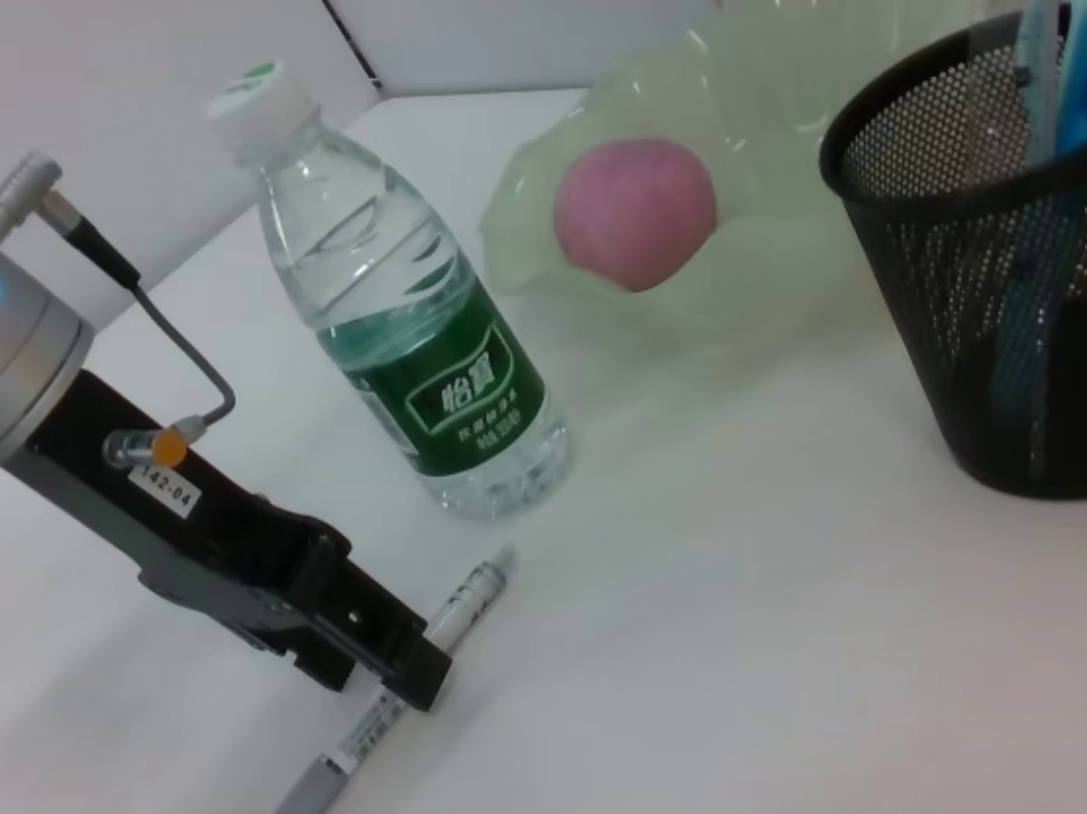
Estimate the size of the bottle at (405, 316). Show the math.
Actual size ≈ 17.9 cm
Edges: (239, 80), (535, 500)
Size in the image = √((535 - 239)² + (500 - 80)²) = 514 px
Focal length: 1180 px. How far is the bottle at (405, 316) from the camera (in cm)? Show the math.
Depth = focal length × actual size / size in the image = 1180 × 17.9 / 514 = 41.1 cm
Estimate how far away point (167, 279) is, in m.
0.870
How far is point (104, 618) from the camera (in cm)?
53.6
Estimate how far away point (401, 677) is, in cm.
35.5
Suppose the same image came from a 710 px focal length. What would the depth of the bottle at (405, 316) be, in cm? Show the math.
Depth = focal length × actual size / size in the image = 710 × 17.9 / 514 = 24.7 cm
